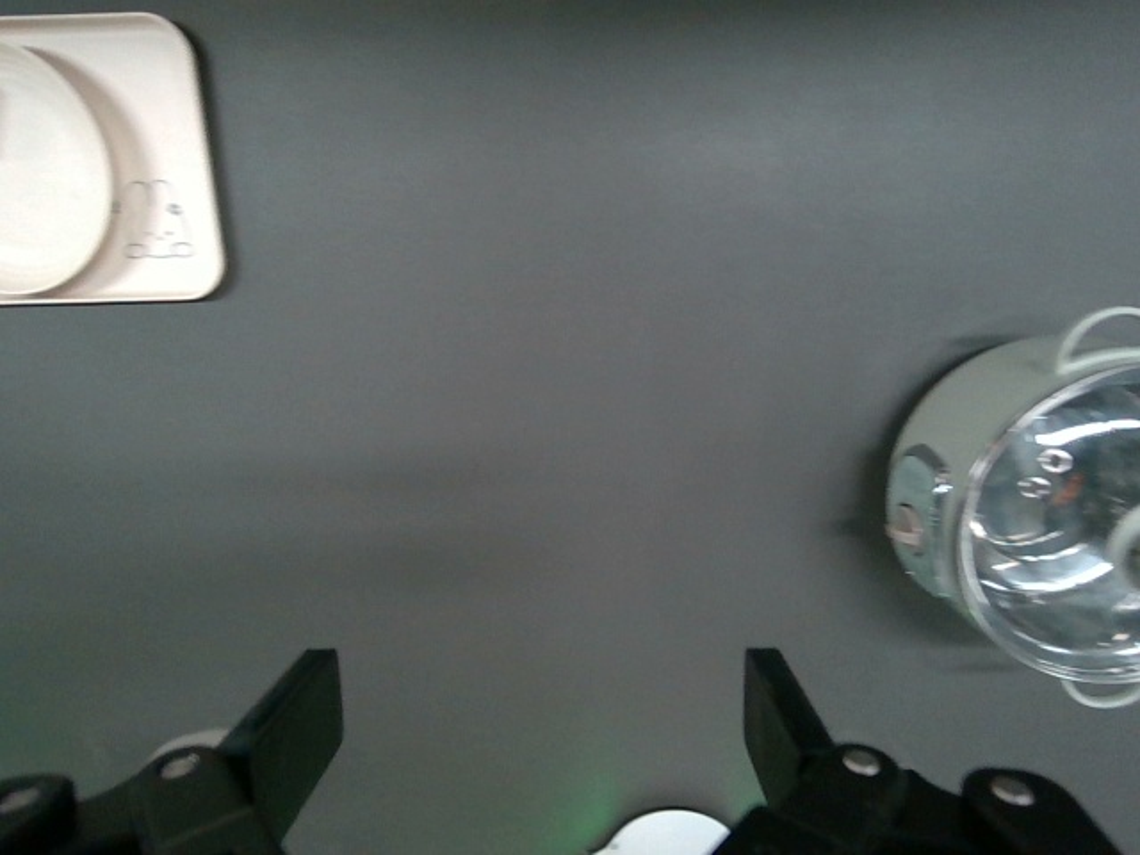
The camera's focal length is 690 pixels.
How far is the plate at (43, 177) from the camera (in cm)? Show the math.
Actual size ~ 16.6 cm
Opposite edges: (56, 285), (57, 73)
Size in pixels = sqrt((57 - 56)**2 + (285 - 73)**2) = 212 px
Depth = focal length * actual size / size in pixels = 690 * 16.6 / 212 = 54.0 cm
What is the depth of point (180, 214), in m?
0.568
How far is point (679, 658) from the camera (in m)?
0.659
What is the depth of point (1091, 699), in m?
0.631
